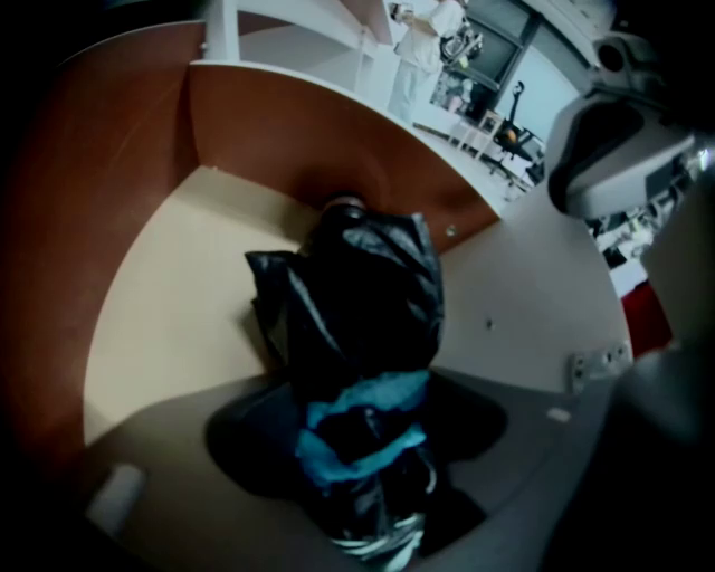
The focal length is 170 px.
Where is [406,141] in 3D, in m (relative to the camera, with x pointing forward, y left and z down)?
(0.085, -0.031, -0.092)

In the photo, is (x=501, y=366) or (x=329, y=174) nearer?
(x=501, y=366)

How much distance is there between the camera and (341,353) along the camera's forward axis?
2.79 inches

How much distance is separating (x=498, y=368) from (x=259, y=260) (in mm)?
155

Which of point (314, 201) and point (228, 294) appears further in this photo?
point (314, 201)

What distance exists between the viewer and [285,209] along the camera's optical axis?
0.429 feet

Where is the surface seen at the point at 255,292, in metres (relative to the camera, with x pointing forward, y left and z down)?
(0.102, 0.068, 0.004)

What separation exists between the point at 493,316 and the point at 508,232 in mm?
68

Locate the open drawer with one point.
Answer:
(167, 291)

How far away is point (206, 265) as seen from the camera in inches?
3.61

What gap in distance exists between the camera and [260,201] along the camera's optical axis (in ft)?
0.402

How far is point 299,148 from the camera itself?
9.7 cm

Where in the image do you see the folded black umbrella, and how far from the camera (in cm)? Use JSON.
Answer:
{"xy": [358, 302], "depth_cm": 7.5}

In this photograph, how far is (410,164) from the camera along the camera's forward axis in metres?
0.098

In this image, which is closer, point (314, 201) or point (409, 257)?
point (409, 257)

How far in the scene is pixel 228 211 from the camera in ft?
0.354

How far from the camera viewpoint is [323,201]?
13.8 cm

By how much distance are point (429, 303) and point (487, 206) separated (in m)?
0.105
